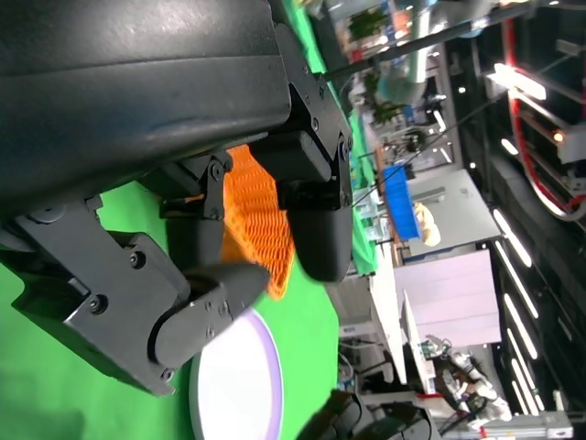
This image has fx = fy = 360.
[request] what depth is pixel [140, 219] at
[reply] About 370 mm.
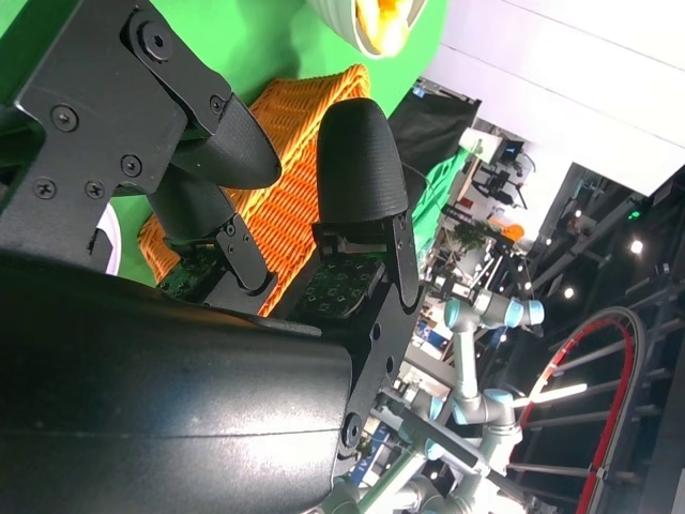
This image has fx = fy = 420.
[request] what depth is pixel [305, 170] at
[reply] About 529 mm.
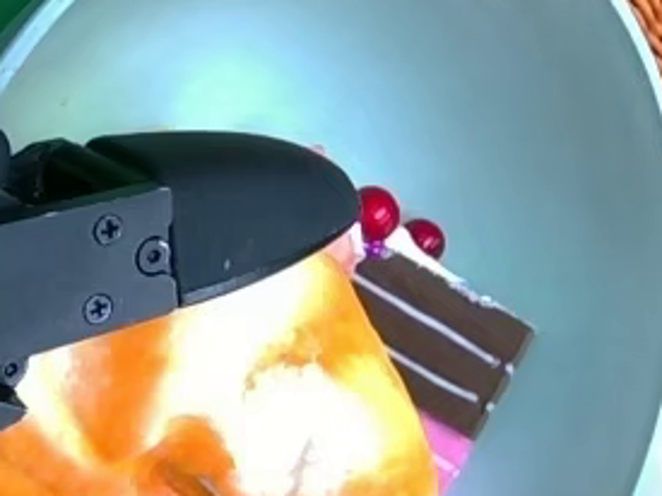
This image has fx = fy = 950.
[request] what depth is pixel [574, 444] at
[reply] About 289 mm.
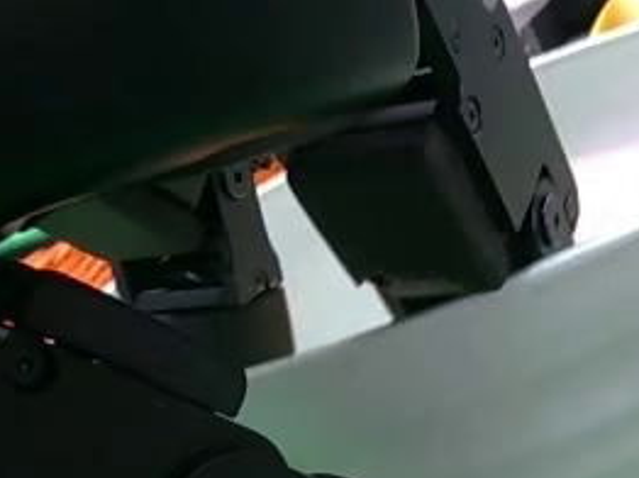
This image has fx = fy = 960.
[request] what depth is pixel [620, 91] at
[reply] About 287 mm.
